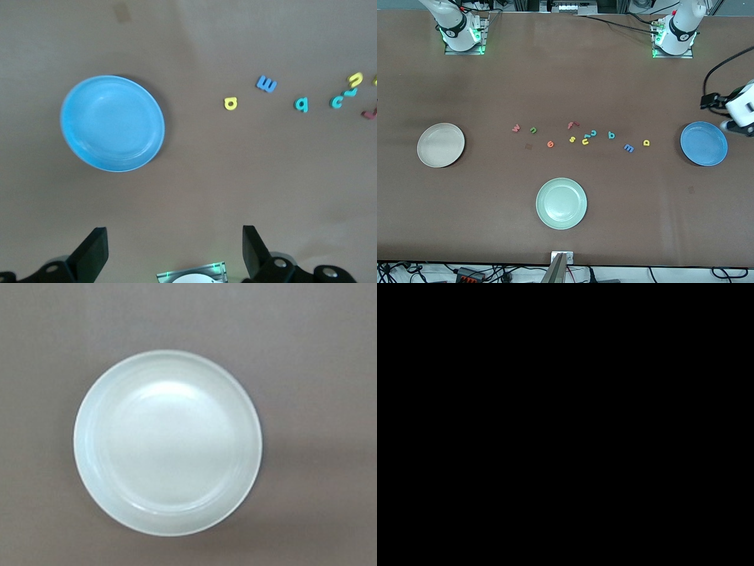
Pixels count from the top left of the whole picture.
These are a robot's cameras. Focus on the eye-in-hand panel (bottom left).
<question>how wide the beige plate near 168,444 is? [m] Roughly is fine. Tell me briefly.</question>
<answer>About 0.20 m.</answer>
